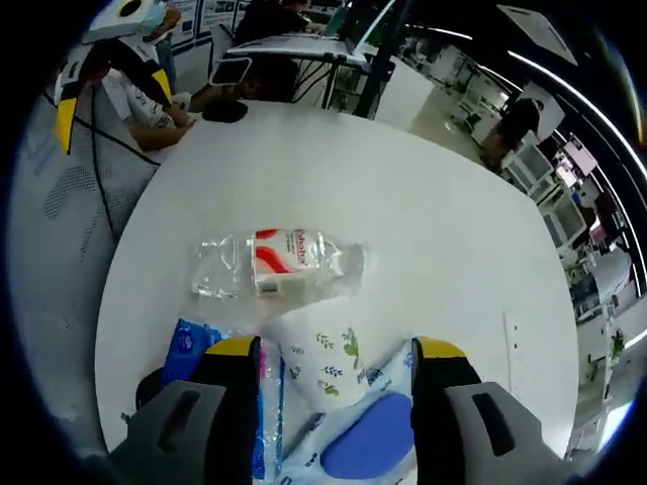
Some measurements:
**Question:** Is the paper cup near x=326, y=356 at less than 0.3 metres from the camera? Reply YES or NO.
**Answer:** YES

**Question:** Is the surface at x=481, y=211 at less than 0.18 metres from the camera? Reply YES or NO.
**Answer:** NO

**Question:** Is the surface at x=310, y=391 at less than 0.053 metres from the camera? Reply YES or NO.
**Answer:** NO

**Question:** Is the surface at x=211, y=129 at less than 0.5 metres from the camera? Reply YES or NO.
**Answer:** YES

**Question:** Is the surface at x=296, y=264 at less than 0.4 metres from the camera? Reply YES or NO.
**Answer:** YES

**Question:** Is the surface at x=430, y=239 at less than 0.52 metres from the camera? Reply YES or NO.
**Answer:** YES

